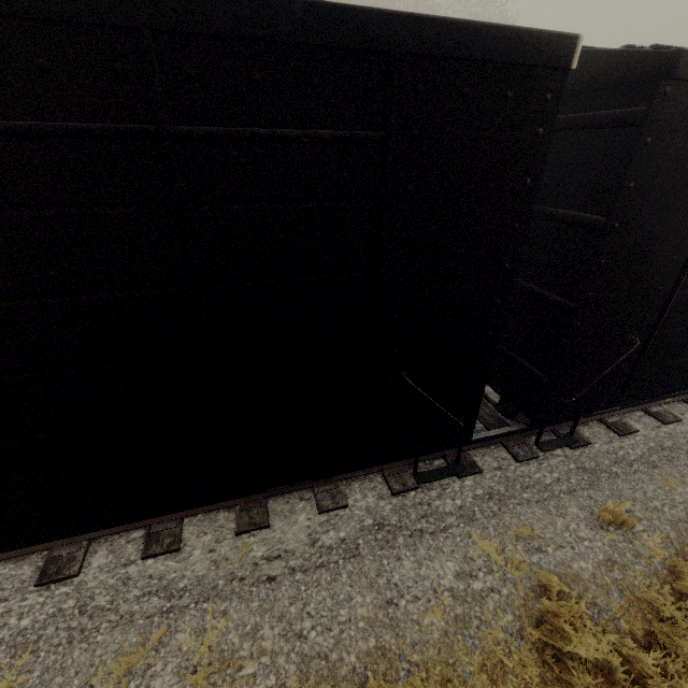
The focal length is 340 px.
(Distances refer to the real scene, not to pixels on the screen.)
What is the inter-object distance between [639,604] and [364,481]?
11.3ft

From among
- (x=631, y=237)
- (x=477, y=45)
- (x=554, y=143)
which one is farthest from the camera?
(x=554, y=143)

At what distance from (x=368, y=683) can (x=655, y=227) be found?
203 inches

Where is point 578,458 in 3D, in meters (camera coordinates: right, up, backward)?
(3.67, -1.79, -5.37)

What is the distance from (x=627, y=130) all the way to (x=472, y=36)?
1.85 metres

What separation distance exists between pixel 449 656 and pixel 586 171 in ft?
16.4

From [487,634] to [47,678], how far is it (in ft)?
14.0

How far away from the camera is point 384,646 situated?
11.3 ft

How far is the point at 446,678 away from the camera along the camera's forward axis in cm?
338

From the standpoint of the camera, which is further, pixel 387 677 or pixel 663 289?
pixel 663 289

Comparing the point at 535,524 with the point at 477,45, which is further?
the point at 535,524

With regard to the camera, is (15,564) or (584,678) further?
(15,564)

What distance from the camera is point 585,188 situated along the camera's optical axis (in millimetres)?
3344

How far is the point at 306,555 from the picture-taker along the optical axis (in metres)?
4.10

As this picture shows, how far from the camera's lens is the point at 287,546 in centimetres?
414

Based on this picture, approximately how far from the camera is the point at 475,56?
6.98 feet

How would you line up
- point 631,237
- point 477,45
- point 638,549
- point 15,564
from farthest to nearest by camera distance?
point 638,549 > point 15,564 > point 631,237 > point 477,45

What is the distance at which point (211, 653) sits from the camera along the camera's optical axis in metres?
3.35

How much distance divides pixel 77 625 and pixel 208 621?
1287 millimetres

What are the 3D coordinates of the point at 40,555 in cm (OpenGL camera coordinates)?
(-352, -245, -399)

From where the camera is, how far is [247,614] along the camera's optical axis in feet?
11.9

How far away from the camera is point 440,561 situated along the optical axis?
4129mm

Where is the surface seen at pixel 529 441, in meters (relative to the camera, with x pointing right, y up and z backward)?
(3.06, -1.60, -5.67)
